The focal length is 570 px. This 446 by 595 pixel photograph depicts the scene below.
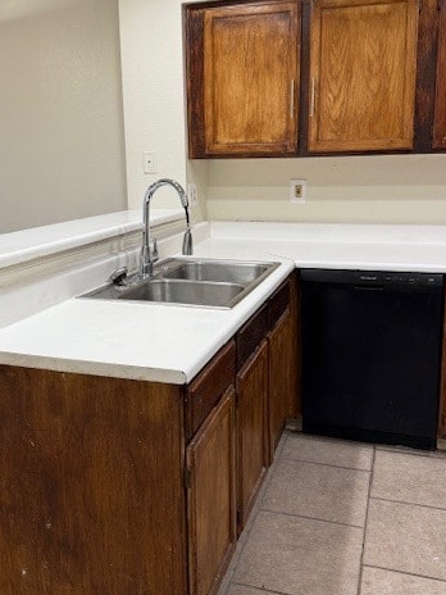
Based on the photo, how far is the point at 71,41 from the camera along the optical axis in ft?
11.1

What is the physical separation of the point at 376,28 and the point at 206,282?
140 cm

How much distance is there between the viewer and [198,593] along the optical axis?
143 cm

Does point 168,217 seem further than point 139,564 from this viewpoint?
Yes

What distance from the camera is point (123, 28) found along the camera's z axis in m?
2.85

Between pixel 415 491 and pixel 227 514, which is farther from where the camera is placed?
pixel 415 491

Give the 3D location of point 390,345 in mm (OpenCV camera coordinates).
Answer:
(712, 202, 2483)

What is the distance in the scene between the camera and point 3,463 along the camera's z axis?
1.44 metres

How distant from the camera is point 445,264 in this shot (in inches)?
94.0

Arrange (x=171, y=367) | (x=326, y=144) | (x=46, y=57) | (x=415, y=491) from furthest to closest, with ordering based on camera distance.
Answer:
(x=46, y=57), (x=326, y=144), (x=415, y=491), (x=171, y=367)

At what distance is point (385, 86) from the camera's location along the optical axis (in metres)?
2.56

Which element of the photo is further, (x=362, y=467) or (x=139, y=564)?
(x=362, y=467)

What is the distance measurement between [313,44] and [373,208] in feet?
2.86

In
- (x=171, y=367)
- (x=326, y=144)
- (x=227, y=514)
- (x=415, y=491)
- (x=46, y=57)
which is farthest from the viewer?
(x=46, y=57)

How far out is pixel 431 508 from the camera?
2180 millimetres

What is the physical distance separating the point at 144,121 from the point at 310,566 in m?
2.15

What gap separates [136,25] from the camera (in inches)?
111

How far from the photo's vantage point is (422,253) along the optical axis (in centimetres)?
267

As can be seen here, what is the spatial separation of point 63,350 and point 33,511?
0.42 meters

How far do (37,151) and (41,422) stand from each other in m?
2.65

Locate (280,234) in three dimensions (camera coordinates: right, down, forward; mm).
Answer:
(306, -343, 3081)

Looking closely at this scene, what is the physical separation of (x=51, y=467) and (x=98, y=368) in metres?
0.30

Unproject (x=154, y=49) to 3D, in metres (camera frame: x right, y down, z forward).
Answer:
(-0.34, -1.25, 2.81)
